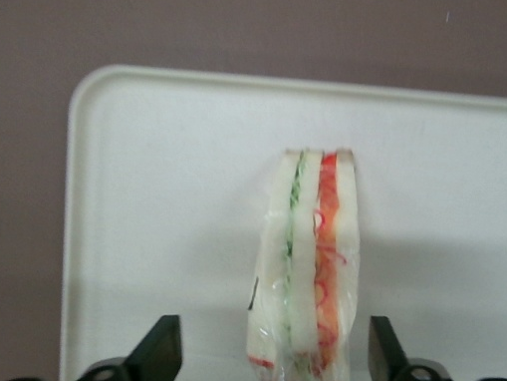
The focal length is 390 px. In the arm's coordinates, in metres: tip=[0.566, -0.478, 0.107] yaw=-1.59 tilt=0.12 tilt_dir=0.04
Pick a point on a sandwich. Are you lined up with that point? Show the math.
Sandwich: at (307, 278)
Where the gripper would land: (282, 307)
Gap right in the image ≈ 0.012 m
Gap up in the image ≈ 0.013 m
Image right, in the arm's axes = (cos(yaw), sin(yaw)) = (cos(-1.59), sin(-1.59)) = (-0.019, -1.000)
Image up, in the arm's axes = (-sin(yaw), cos(yaw)) = (1.000, -0.019)
Move = gap right × image right + gap up × image up = 0.012 × (-0.019, -1.000) + 0.013 × (1.000, -0.019) = (0.013, -0.012) m
New position = tip + move = (0.566, -0.478) + (0.013, -0.012) = (0.579, -0.490) m
Distance to move = √(0.013² + (-0.012)²) = 0.018 m
Lined up (within 0.02 m)? 0.018 < 0.02, so yes
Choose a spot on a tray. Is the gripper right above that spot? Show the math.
Tray: at (483, 217)
Where the gripper would land: (282, 307)
Gap right in the image ≈ 0.130 m
Gap up in the image ≈ 0.038 m
Image right, in the arm's axes = (cos(yaw), sin(yaw)) = (cos(-1.59), sin(-1.59)) = (-0.019, -1.000)
Image up, in the arm's axes = (-sin(yaw), cos(yaw)) = (1.000, -0.019)
Move = gap right × image right + gap up × image up = 0.130 × (-0.019, -1.000) + 0.038 × (1.000, -0.019) = (0.036, -0.131) m
New position = tip + move = (0.566, -0.478) + (0.036, -0.131) = (0.602, -0.609) m
Distance to move = √(0.036² + (-0.131)²) = 0.136 m
Lined up (within 0.02 m)? 0.136 ≥ 0.02, so no
